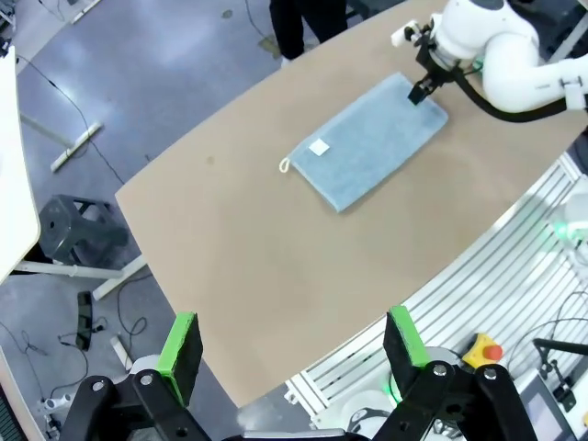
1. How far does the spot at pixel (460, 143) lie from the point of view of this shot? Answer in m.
Approximately 0.677 m.
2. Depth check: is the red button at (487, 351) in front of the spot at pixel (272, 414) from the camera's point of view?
Yes.
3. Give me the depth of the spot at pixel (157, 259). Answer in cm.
Approximately 72.4 cm.
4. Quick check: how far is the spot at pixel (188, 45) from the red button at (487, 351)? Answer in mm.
Approximately 2268 mm.
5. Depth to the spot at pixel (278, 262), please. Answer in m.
Approximately 0.686 m.
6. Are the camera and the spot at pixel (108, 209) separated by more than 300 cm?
No.
